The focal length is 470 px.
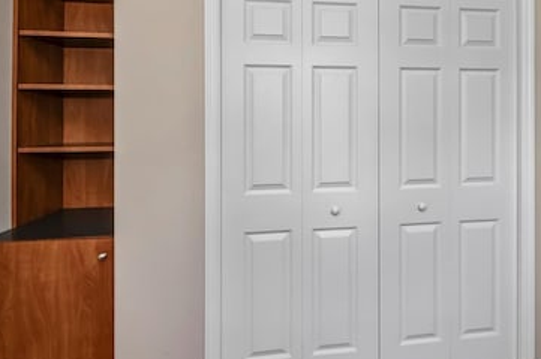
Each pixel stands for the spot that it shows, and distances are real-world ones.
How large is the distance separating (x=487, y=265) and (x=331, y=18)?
1598 mm

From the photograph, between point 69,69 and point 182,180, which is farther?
point 69,69

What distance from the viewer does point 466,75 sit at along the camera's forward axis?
7.84 ft

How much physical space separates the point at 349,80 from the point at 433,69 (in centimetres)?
47

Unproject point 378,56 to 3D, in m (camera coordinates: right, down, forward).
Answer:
(0.57, -0.65, 2.36)

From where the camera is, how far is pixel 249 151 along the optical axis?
241 centimetres

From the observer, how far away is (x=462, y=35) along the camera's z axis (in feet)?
7.75

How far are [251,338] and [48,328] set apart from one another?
0.94m

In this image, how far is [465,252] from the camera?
2513 mm

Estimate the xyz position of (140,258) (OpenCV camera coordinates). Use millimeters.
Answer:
(-595, 359, 2430)

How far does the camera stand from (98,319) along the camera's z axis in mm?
2532

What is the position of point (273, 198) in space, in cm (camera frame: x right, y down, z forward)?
(3, 9, 244)

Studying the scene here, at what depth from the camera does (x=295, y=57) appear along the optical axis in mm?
2346

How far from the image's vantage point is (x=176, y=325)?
2.47m

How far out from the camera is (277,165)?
7.94 ft

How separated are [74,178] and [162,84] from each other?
125cm

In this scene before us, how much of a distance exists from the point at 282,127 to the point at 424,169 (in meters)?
0.80

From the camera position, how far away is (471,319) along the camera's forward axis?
2556 millimetres

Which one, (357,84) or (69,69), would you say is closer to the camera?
(357,84)

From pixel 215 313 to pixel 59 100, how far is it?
1.74 m

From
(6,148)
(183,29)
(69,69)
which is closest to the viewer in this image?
(183,29)

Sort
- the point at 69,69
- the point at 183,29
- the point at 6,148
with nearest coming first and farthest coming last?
the point at 183,29
the point at 6,148
the point at 69,69
